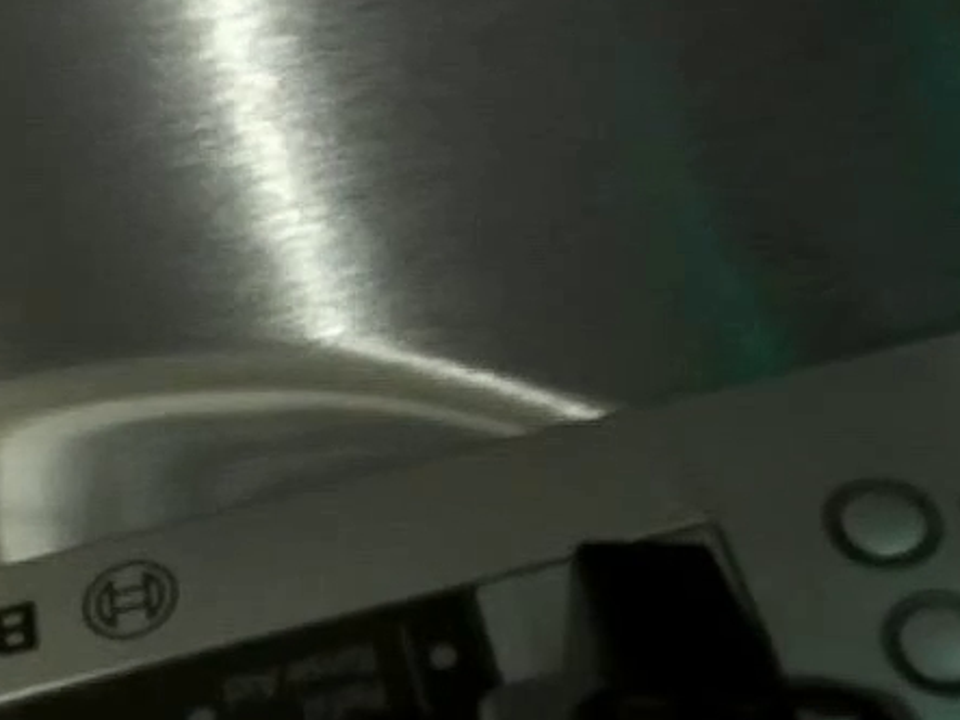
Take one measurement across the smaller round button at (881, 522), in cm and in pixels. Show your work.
Physical size ≈ 1.3 cm
Edge pixels: (826, 522), (939, 522)
Apparent size = 939 − 826 = 113 px
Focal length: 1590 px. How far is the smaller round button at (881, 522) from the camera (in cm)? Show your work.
Depth = focal length × physical size / apparent size = 1590 × 1.3 / 113 = 18.3 cm
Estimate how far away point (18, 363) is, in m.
0.248
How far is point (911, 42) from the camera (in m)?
0.268
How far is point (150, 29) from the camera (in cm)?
30.7
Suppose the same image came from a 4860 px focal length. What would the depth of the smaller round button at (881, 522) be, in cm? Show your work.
Depth = focal length × physical size / apparent size = 4860 × 1.3 / 113 = 55.9 cm
